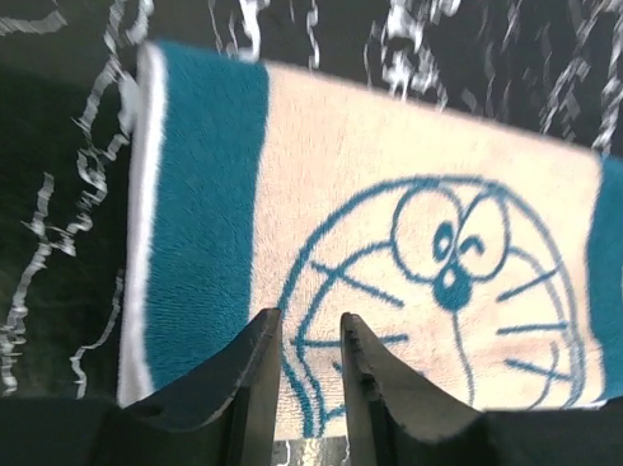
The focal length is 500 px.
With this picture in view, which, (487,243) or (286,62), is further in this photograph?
(487,243)

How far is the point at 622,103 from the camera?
16.90 inches

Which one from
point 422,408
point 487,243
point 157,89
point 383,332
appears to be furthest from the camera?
point 487,243

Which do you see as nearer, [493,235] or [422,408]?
[422,408]

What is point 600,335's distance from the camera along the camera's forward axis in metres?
0.338

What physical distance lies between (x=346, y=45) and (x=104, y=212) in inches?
6.44

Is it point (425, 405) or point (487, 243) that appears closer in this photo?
point (425, 405)

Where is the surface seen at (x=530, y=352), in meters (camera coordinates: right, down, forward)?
(0.138, 0.075, 0.304)

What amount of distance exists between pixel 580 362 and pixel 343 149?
0.220 meters

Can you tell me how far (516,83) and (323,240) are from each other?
0.218m

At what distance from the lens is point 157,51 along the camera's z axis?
20.3 cm

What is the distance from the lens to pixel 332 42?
0.283 metres

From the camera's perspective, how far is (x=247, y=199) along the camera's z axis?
0.219m

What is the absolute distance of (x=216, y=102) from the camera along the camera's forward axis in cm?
21.1

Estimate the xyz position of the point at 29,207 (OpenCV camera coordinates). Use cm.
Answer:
(-11.4, -1.0, 20.2)

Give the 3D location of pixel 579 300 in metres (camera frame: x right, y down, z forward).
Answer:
(0.185, 0.047, 0.336)

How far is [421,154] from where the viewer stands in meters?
0.273

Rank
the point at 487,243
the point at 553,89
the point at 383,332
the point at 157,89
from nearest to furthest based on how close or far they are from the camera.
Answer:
1. the point at 157,89
2. the point at 383,332
3. the point at 487,243
4. the point at 553,89

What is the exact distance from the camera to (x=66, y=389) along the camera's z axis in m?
0.201

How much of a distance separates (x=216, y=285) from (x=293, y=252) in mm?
40

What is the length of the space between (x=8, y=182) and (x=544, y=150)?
303 millimetres

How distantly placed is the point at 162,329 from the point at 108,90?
4.27 inches

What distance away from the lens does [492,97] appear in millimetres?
346
